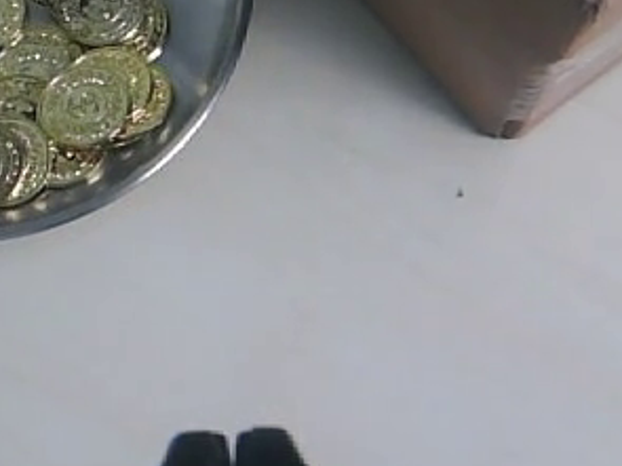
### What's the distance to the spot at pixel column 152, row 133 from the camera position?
The camera is 370mm from the spot at pixel column 152, row 133.

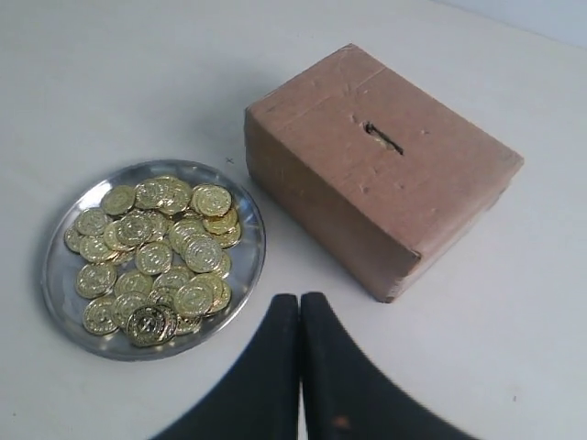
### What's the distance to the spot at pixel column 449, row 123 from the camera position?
The camera is 381mm from the spot at pixel column 449, row 123.

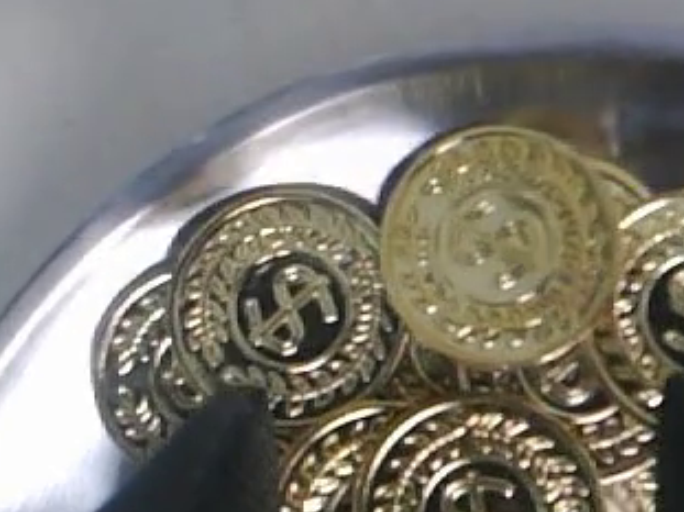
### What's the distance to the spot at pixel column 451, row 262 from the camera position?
The camera is 153mm from the spot at pixel column 451, row 262.

